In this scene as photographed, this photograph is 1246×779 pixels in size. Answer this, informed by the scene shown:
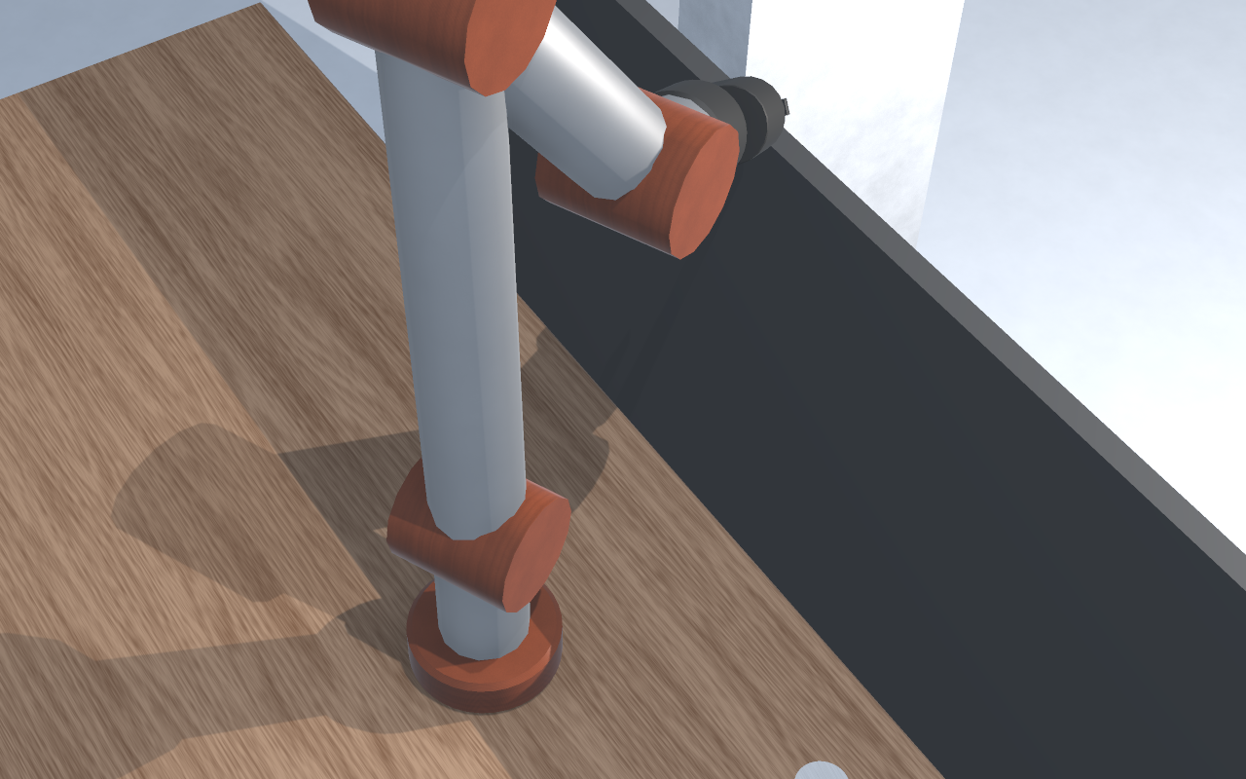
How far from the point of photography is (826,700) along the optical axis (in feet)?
4.401

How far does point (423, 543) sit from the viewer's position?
1226 millimetres

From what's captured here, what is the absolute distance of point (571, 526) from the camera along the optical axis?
1.434m

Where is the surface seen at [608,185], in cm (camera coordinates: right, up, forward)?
(-0.8, 11.2, 107.0)

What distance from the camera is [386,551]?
1.415 m

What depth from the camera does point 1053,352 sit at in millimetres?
2705

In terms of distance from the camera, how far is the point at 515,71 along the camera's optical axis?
925 mm

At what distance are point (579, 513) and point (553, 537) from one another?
0.191 m

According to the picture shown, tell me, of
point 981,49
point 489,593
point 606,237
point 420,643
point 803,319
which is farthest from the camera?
point 981,49

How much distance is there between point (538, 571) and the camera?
1.254 meters

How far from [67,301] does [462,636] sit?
1.628ft

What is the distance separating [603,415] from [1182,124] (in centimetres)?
181.3

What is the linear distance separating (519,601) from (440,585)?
6.0cm

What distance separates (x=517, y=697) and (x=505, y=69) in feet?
1.775

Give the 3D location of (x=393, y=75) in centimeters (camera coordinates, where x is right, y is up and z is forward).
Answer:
(-10.9, 15.0, 92.8)

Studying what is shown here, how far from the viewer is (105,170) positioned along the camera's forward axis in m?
1.671

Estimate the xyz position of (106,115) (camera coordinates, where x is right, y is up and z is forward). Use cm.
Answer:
(-45.6, 24.2, 171.8)

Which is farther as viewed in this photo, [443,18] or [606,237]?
[606,237]

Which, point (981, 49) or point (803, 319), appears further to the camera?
point (981, 49)

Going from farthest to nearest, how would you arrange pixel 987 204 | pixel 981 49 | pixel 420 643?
pixel 981 49 > pixel 987 204 > pixel 420 643

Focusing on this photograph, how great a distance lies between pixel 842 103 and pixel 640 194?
1.063 metres

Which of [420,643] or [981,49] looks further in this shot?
[981,49]

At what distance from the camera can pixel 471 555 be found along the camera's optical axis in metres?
1.212
